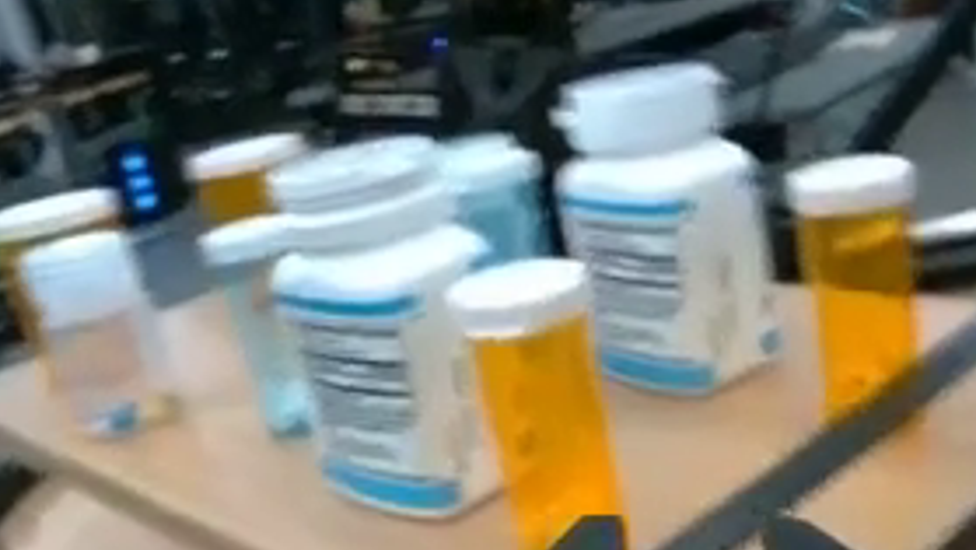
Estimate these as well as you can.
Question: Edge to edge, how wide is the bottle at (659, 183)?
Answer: 5.3 centimetres

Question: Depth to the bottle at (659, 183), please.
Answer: 29.2 centimetres

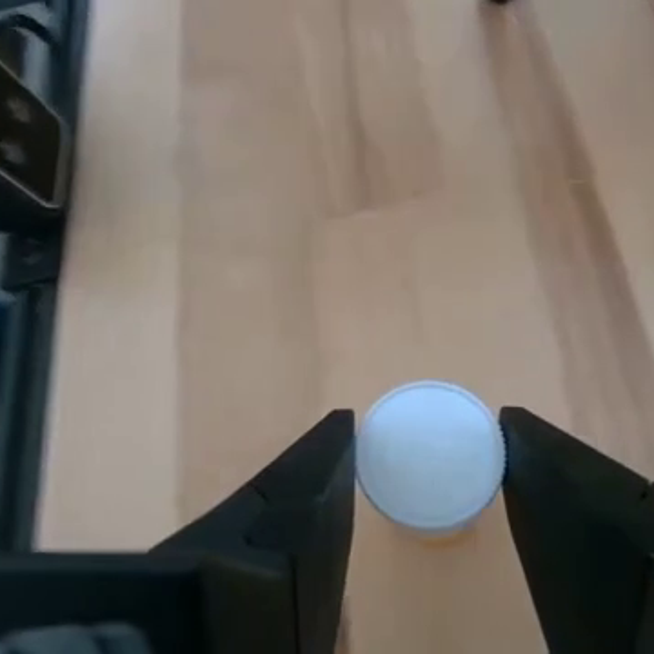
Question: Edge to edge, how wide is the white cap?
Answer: 2.5 centimetres

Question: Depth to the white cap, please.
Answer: 10.0 centimetres

